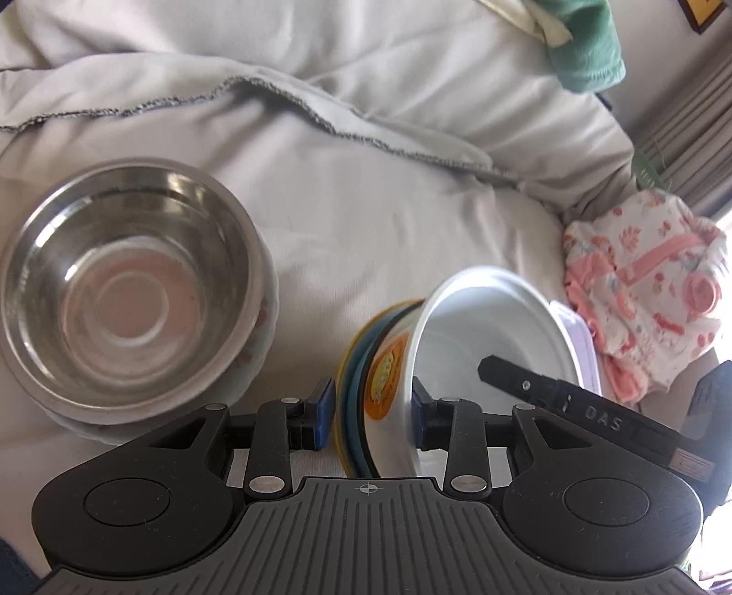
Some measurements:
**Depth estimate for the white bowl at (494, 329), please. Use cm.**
19.5

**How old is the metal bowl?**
The photo can't show how old the metal bowl is.

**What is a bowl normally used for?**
Holding food

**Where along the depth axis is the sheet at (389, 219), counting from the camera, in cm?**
36.1

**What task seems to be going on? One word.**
Stacking

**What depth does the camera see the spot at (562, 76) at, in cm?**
40.3

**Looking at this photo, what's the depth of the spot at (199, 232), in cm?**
21.6

